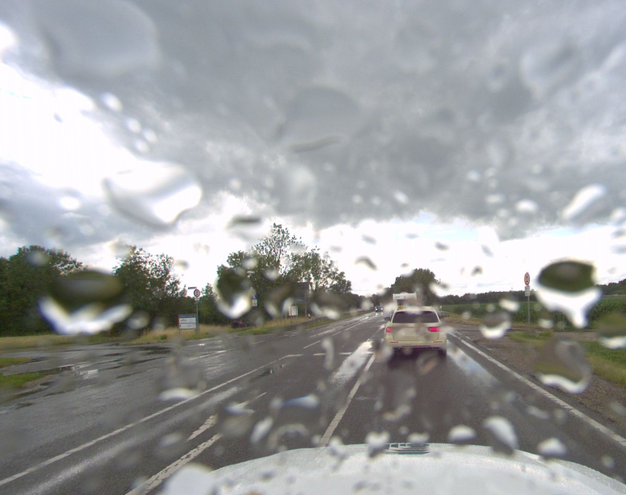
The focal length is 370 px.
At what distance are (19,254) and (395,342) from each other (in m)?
57.1

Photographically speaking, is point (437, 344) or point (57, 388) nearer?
point (437, 344)

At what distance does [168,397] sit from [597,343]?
15.3m

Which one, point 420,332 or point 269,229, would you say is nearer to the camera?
point 420,332

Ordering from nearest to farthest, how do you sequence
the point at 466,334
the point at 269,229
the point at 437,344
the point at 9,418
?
the point at 9,418
the point at 437,344
the point at 466,334
the point at 269,229

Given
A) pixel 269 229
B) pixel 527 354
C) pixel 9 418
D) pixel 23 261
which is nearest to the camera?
pixel 9 418

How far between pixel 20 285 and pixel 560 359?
7092 cm

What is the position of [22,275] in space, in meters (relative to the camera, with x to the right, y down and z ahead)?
(-33.54, 3.96, 53.31)

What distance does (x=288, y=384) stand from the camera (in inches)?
299

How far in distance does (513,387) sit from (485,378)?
91 cm

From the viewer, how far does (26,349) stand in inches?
1452

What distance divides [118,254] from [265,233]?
17670mm

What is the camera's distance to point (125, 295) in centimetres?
4757

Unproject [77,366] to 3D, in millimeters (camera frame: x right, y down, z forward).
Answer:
(-8134, 4307, 15017)

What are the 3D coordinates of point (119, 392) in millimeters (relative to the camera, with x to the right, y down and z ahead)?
(-3953, 3065, 8598)

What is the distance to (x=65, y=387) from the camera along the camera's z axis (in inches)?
405

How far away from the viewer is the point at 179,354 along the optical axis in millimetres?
30551

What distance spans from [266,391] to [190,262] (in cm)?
2375

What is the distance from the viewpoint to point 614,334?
16098mm

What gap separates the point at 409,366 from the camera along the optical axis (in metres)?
9.02

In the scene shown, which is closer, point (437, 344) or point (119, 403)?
point (119, 403)

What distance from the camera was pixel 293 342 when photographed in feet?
58.0

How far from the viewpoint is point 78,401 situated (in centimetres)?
817
